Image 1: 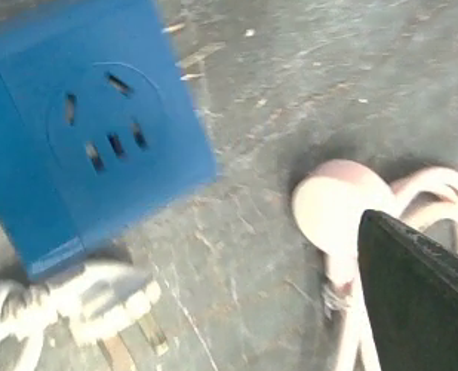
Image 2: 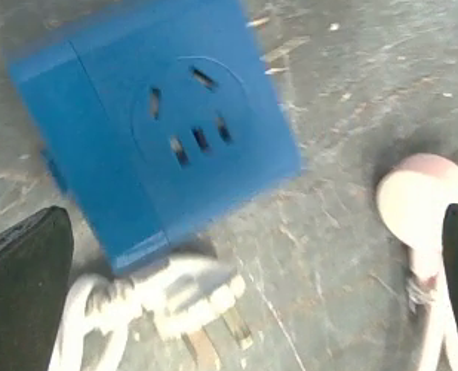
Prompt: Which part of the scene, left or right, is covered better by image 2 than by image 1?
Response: left

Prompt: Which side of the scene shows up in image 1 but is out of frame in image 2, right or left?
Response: right

